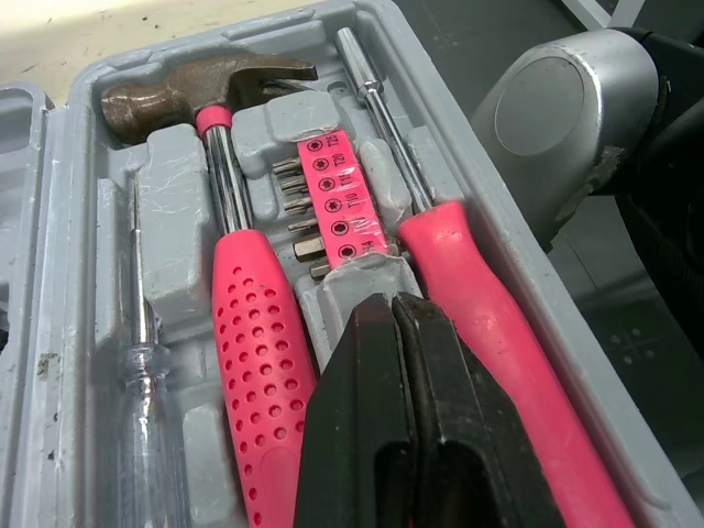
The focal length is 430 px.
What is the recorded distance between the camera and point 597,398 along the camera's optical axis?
8.6 cm

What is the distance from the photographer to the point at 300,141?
13.1cm

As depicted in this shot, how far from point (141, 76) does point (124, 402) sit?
0.369 feet

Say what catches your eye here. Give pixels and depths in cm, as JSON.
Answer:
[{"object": "pink screwdriver", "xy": [484, 308], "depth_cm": 9.6}]

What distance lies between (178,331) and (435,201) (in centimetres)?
7.8

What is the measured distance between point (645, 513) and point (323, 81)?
0.510ft

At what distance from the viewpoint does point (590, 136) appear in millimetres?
229

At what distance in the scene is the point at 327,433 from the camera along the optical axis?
60 millimetres

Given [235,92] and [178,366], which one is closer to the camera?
[178,366]

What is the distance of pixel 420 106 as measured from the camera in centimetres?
13.2

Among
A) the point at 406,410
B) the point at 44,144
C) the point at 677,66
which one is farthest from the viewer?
the point at 677,66

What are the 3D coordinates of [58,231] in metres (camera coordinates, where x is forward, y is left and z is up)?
(0.117, 0.081, 0.009)

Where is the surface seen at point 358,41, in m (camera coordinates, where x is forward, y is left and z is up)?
(0.158, -0.001, 0.083)

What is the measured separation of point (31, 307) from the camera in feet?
0.354

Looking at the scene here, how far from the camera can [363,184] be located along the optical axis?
0.121 m

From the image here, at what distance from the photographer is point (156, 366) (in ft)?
0.350

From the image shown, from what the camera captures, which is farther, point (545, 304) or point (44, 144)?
point (44, 144)

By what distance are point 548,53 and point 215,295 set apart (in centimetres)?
23.3
